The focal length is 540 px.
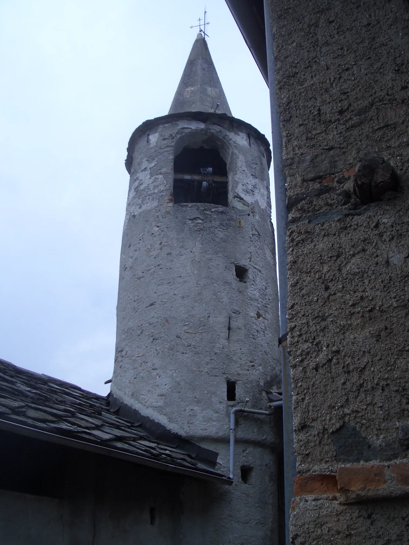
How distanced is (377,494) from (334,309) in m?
0.62

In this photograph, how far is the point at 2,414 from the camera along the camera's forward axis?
4.07 metres

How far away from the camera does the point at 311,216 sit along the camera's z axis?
2.12 m

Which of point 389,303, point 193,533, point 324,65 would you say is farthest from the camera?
point 193,533

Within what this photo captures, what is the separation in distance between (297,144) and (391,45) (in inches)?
23.1

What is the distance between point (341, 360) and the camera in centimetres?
182

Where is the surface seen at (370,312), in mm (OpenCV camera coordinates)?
(563, 135, 1846)

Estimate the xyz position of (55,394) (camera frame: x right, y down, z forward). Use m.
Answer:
(-1.67, 1.37, 6.11)

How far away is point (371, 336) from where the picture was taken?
1.81 metres

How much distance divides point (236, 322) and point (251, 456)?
1785 mm

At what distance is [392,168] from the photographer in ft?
6.51

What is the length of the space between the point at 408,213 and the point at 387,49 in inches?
33.1

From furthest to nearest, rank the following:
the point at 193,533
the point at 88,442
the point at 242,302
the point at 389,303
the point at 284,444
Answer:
1. the point at 242,302
2. the point at 193,533
3. the point at 88,442
4. the point at 284,444
5. the point at 389,303

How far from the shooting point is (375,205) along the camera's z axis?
2011mm

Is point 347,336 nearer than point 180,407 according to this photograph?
Yes

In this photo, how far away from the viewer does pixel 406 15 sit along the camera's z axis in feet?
7.68

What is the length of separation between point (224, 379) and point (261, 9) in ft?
15.0

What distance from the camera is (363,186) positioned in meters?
2.02

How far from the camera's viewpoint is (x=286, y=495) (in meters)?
2.88

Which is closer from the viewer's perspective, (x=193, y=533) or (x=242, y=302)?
(x=193, y=533)

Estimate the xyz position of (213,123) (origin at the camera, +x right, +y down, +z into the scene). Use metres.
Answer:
(0.16, -2.55, 9.31)

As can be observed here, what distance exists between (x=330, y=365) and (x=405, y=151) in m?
0.87

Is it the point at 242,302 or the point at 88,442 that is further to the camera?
the point at 242,302
